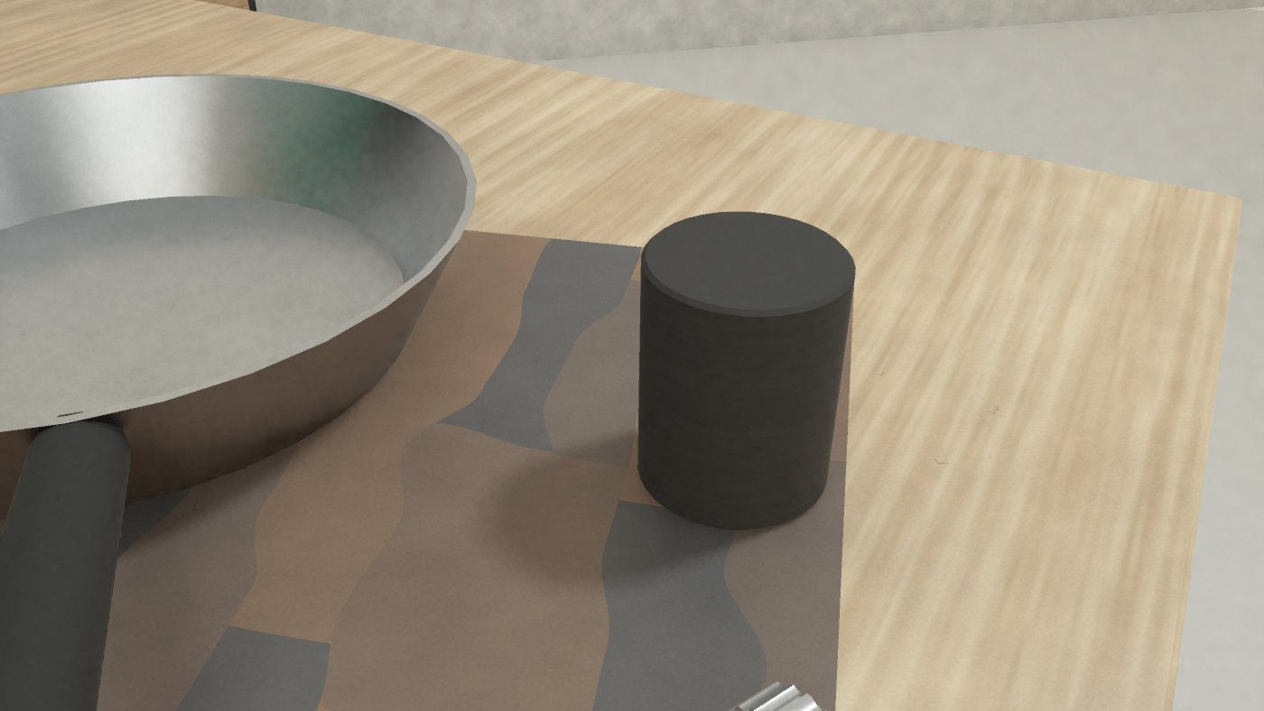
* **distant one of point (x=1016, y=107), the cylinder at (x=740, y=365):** point (x=1016, y=107)
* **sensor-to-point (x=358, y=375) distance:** 0.322 m
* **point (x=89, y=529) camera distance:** 0.219 m
